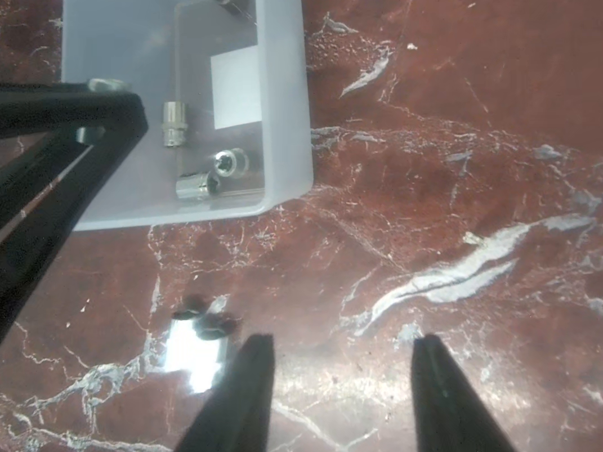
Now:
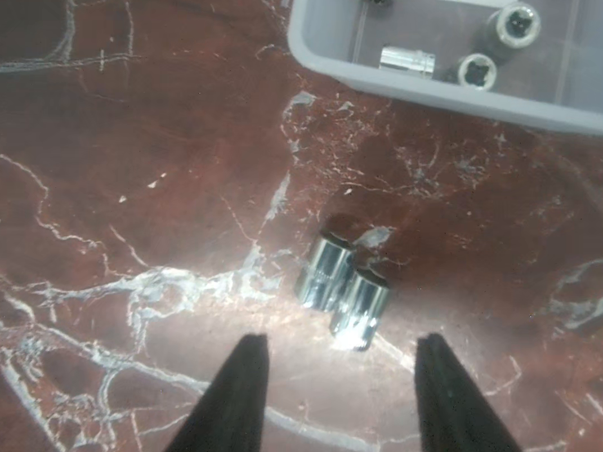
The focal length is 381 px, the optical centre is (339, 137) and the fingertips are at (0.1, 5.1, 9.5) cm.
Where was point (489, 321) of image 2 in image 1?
[303, 346]
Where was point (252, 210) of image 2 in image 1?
[142, 308]
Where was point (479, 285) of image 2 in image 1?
[290, 320]
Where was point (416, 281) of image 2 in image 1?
[248, 329]
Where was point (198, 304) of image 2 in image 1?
[122, 386]
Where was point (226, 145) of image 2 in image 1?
[119, 268]
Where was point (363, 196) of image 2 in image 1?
[205, 277]
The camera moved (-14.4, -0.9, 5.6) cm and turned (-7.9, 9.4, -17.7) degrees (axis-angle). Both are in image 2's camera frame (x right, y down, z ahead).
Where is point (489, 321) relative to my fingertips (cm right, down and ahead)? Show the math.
In image 1: (303, 346)
Lens distortion: small
With the camera's turn undone = (303, 346) rotated by (7.9, -9.4, 17.7) degrees = (190, 260)
Parallax in x = 190 - 489 = -299 px
Pixels from centre = 190 - 339 = -149 px
Depth = (focal length * move right - pixels from centre * move ahead) / parallax = (381 * (-14.4) - (-149) * 5.6) / (-299) = (-5486.4 - (-834.4)) / (-299) = -4652 / (-299) = 15.6 cm
Right of the camera: about 6.2 cm
Down from the camera: about 7.0 cm
From the fingertips = (right, down, depth) - fingertips = (6.2, 7.0, 15.6) - (0.1, 5.1, 9.5) = (6.1, 1.9, 6.1) cm
Between the fingers? no
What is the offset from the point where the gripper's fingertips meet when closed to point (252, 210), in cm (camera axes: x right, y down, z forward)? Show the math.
In image 1: (142, 308)
Lens distortion: small
With the camera's turn undone = (142, 308) rotated by (7.9, -9.4, 17.7) degrees = (26, 183)
Parallax in x = 26 - 252 = -226 px
Pixels from centre = 26 - 339 = -313 px
Depth = (focal length * move right - pixels from centre * move ahead) / parallax = (381 * (-14.4) - (-313) * 5.6) / (-226) = (-5486.4 - (-1752.8)) / (-226) = -3733.6 / (-226) = 16.5 cm
Right of the camera: about -3.8 cm
Down from the camera: about 2.9 cm
From the fingertips = (right, down, depth) - fingertips = (-3.8, 2.9, 16.5) - (0.1, 5.1, 9.5) = (-3.9, -2.2, 7.0) cm
Between the fingers? no
